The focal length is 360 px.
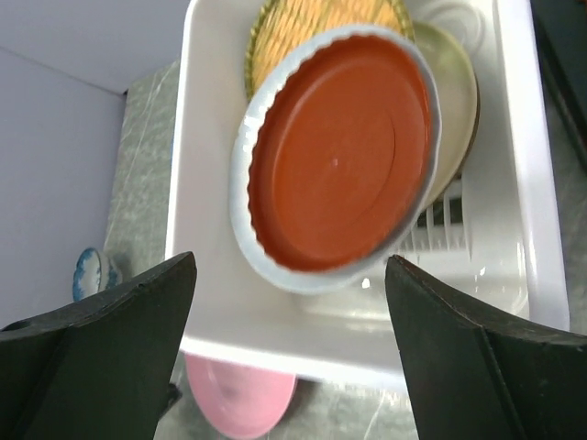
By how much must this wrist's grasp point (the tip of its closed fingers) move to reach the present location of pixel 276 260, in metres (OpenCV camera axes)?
(-0.013, 0.013, 0.121)

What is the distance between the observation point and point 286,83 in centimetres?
30.4

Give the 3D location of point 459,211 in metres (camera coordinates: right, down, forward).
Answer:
(0.136, -0.006, 0.306)

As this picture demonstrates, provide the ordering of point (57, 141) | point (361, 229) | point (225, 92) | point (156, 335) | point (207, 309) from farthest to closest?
point (57, 141) > point (225, 92) > point (207, 309) > point (361, 229) > point (156, 335)

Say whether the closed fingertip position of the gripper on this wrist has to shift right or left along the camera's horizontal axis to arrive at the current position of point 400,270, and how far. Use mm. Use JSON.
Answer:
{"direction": "right", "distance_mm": 40}

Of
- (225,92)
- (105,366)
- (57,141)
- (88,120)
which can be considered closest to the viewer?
(105,366)

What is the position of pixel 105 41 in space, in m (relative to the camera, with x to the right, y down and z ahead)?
(-0.358, -0.323, 0.652)

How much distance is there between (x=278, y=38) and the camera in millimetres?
355

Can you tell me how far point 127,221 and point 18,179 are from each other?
0.211m

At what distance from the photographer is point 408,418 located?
0.328 meters

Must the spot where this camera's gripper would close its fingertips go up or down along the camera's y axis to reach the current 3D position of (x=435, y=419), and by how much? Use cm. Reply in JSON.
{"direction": "down", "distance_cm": 3.3}

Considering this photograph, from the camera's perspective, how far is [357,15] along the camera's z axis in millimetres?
308

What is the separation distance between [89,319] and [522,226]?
16.1 centimetres

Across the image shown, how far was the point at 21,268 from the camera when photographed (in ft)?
2.214

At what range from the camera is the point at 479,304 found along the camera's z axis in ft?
0.300

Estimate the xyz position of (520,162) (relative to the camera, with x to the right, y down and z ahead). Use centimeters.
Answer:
(9.6, -2.4, 15.6)

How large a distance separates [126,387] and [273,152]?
25.4 centimetres

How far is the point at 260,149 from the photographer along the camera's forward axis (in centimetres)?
32.6

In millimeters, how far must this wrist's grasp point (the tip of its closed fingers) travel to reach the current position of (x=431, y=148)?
118

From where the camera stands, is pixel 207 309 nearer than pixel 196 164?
Yes

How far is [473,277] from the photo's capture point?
295 millimetres

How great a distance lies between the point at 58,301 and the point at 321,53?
72.9 centimetres

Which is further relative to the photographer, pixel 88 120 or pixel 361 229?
pixel 88 120

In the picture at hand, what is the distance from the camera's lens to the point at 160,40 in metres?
0.642

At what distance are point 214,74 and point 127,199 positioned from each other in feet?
1.517

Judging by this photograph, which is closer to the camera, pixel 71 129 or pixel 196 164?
pixel 196 164

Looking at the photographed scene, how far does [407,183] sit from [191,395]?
465 mm
